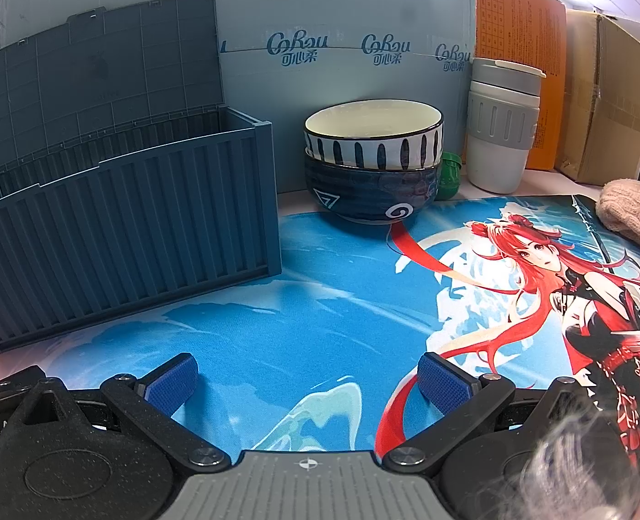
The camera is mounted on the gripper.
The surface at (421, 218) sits 27.4 cm from the camera.
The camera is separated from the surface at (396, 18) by 25.6 cm.
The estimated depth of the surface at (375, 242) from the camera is 24.2 cm.
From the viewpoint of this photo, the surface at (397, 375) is 14.7 cm away.
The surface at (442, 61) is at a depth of 29.5 cm.
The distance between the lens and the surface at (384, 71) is 28.1 cm.
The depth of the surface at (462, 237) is 25.0 cm.
